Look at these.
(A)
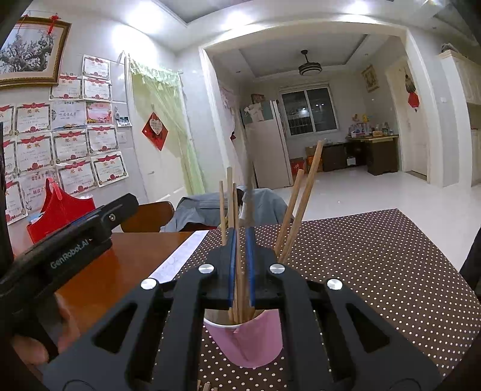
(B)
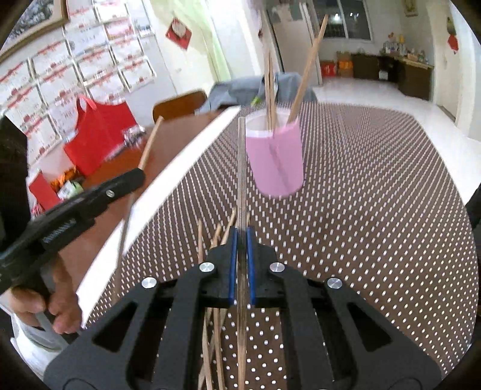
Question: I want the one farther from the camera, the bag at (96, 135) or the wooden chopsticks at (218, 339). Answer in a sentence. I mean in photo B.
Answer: The more distant is the bag.

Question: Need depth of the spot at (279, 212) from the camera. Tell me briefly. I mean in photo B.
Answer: Estimated at 26 cm.

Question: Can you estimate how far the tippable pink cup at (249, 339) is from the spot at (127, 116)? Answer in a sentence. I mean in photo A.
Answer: It comes to 159 cm.

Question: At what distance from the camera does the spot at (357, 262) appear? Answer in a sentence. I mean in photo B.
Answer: The spot at (357, 262) sits about 17 cm away.

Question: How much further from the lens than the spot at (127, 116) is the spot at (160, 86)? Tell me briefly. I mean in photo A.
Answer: Around 40 cm, I think.

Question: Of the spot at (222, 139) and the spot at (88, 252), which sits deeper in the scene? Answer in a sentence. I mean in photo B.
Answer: The spot at (222, 139) is farther.

